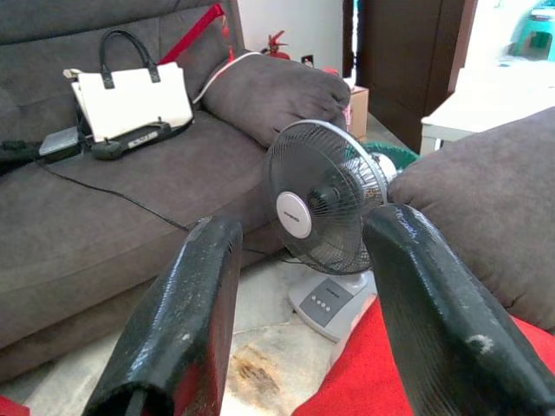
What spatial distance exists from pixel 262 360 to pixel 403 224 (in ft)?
2.945

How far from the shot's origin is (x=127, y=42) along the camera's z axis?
1068 mm

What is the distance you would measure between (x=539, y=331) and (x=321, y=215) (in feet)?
1.351

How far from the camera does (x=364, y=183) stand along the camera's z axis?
647mm

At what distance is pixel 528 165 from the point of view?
1.570 ft

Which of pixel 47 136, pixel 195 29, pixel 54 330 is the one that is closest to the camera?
pixel 54 330

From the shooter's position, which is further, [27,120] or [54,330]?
[27,120]

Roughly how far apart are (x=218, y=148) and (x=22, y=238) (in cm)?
46.6

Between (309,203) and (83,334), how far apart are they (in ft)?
2.133

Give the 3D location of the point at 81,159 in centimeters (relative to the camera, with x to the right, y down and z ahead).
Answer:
(-50.0, -11.4, 88.7)

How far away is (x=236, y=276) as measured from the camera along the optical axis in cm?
8.9

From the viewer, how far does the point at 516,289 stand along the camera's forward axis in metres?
0.409

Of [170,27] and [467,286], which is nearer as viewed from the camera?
[467,286]

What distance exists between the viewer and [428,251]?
0.235ft

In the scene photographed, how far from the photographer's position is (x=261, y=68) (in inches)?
40.53

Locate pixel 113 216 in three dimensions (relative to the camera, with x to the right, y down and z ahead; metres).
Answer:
(-0.368, 0.026, 0.776)

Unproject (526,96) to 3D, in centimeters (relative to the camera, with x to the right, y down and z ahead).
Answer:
(84.4, -37.0, 121.3)

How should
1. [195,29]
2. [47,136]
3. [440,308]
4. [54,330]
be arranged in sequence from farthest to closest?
[195,29] > [47,136] > [54,330] > [440,308]

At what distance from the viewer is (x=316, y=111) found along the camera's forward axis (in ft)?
2.862

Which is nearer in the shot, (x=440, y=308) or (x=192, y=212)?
(x=440, y=308)

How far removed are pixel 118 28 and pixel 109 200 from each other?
62.4 centimetres

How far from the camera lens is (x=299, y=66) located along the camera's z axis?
3.209 ft

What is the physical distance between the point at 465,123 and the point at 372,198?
0.666m
